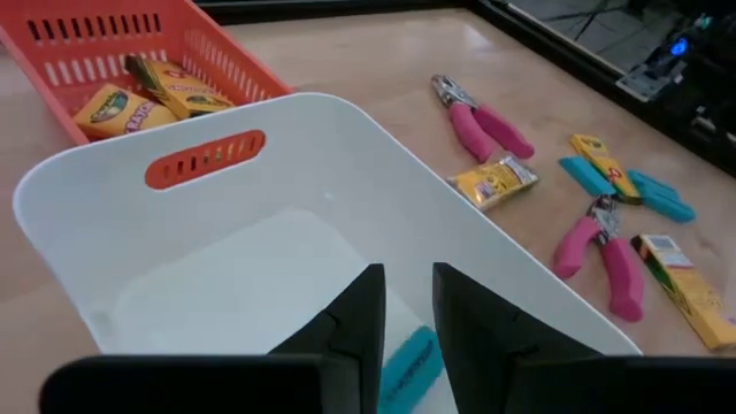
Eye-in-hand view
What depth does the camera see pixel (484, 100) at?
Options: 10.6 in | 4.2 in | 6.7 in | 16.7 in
16.7 in
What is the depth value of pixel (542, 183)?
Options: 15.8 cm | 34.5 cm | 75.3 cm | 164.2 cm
34.5 cm
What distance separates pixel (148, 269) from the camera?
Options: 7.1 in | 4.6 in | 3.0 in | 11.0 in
7.1 in
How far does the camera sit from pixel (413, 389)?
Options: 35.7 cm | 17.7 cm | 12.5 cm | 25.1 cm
17.7 cm
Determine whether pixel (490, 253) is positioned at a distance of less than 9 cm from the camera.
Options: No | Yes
No
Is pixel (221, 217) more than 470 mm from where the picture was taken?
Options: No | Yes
No
